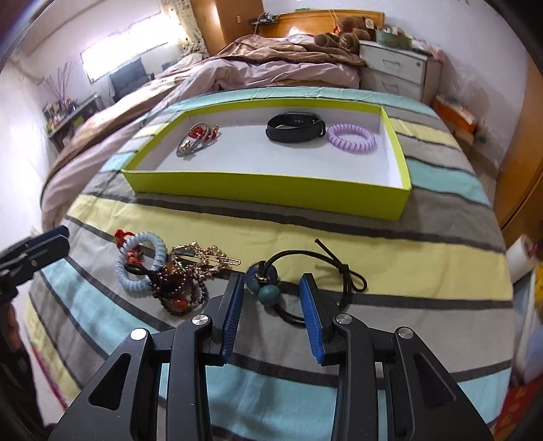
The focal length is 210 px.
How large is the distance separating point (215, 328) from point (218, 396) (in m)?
0.059

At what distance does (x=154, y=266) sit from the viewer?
5.56 inches

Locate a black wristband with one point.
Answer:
(294, 127)

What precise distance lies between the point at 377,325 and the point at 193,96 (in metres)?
0.777

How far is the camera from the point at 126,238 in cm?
17.2

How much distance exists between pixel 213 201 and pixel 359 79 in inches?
47.87

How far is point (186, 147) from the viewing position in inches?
8.96

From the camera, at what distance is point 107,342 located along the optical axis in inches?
4.34

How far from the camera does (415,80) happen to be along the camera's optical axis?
63.9 centimetres

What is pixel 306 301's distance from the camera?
3.85 inches

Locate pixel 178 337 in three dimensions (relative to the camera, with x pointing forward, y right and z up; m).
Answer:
(0.065, -0.034, -0.041)

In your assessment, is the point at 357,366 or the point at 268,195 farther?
the point at 268,195

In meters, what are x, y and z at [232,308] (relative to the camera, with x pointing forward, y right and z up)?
(0.089, -0.017, -0.037)

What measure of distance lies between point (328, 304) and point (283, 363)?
45 mm

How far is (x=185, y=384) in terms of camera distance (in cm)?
4.5

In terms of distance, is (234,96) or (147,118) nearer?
(234,96)

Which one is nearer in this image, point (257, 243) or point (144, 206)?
point (257, 243)

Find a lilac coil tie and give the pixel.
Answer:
(351, 137)

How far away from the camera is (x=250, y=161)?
0.202 meters
